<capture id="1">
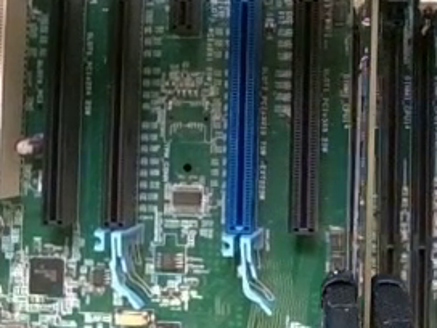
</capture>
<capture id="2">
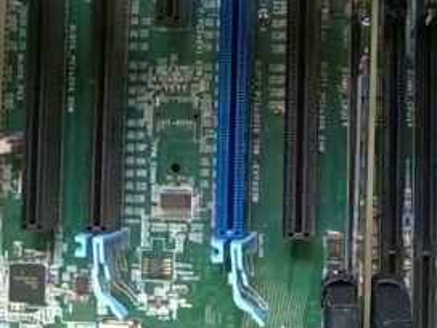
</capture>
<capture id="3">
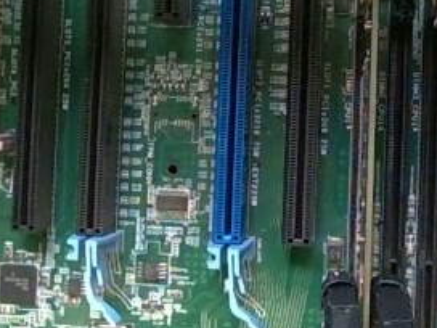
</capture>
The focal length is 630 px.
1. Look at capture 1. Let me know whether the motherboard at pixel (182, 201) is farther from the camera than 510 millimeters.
no
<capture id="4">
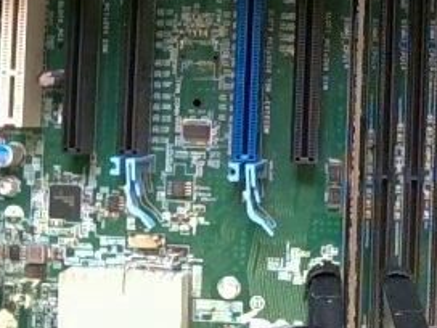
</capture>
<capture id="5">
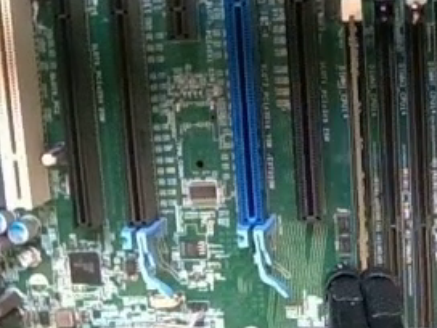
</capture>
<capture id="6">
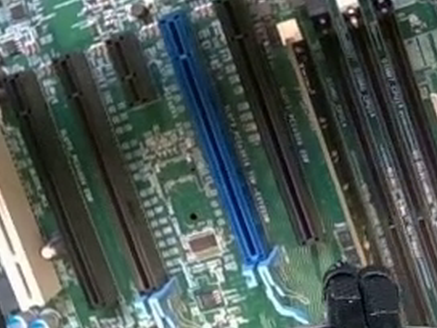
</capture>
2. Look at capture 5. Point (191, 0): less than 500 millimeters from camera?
yes
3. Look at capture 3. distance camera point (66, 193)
around 205 millimeters
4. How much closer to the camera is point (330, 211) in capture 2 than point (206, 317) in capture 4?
39 millimeters
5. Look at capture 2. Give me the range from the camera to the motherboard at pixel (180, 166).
around 205 millimeters
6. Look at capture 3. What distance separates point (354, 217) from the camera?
around 189 millimeters
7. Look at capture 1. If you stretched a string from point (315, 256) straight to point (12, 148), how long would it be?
around 107 millimeters
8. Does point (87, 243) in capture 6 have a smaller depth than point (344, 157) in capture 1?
no
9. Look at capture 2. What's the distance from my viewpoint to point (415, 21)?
around 186 millimeters
